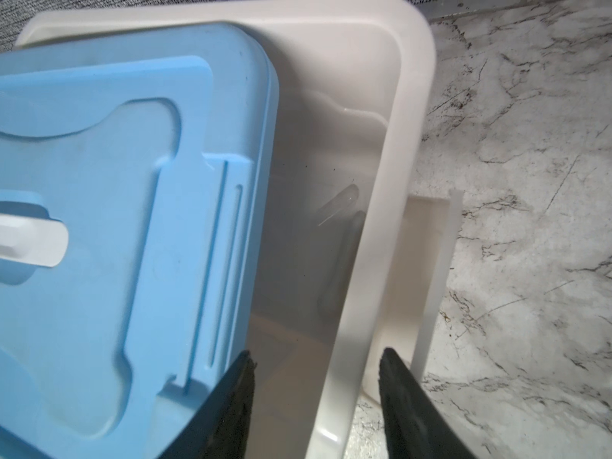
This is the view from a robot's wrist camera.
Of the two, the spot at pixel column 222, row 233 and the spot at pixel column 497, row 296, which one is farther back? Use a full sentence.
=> As for the spot at pixel column 222, row 233 and the spot at pixel column 497, row 296, the farther away is the spot at pixel column 497, row 296.
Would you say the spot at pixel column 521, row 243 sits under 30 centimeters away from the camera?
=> Yes.
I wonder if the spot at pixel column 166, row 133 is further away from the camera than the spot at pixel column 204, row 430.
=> Yes.
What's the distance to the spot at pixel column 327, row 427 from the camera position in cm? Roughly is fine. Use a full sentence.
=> Looking through the camera, the spot at pixel column 327, row 427 is about 10 centimeters away.
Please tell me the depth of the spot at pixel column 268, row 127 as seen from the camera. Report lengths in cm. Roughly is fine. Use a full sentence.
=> Along the camera's viewing axis, the spot at pixel column 268, row 127 is 12 centimeters out.
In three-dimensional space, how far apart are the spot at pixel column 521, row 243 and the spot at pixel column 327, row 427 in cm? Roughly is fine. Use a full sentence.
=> The spot at pixel column 327, row 427 lies at a distance from the spot at pixel column 521, row 243 of about 23 centimeters.
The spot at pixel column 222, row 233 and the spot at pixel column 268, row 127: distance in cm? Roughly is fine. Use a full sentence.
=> The vector from the spot at pixel column 222, row 233 to the spot at pixel column 268, row 127 has a length of 5 centimeters.
